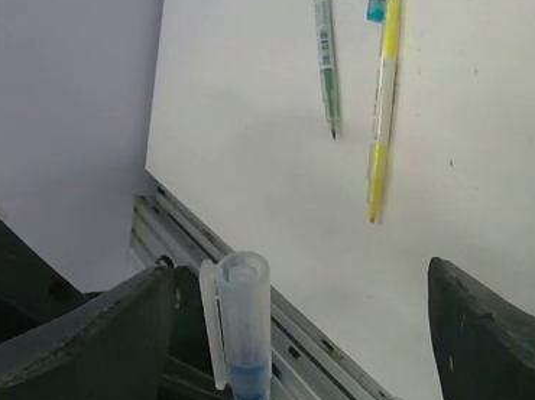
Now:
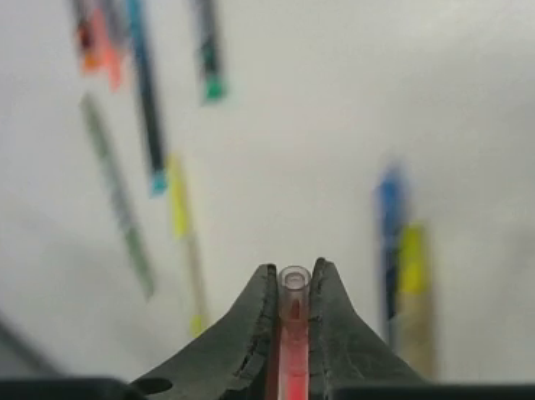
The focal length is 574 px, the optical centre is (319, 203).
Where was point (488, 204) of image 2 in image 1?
out of view
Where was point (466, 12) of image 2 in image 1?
out of view
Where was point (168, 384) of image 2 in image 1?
on the gripper
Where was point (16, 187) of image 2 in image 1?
[225, 54]
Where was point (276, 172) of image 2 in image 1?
out of view
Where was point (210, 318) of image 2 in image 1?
[396, 148]
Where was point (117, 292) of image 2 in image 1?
[299, 141]
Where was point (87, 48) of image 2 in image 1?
out of view
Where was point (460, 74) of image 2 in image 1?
out of view
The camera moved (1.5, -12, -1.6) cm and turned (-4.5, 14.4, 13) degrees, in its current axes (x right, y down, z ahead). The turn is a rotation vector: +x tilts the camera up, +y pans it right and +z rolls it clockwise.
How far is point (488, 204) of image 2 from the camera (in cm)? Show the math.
Same point in image 1: out of view, so can't triangulate
Estimated depth ≈ 19.9 cm
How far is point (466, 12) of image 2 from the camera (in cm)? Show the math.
Same point in image 1: out of view, so can't triangulate
Estimated depth ≈ 18.9 cm
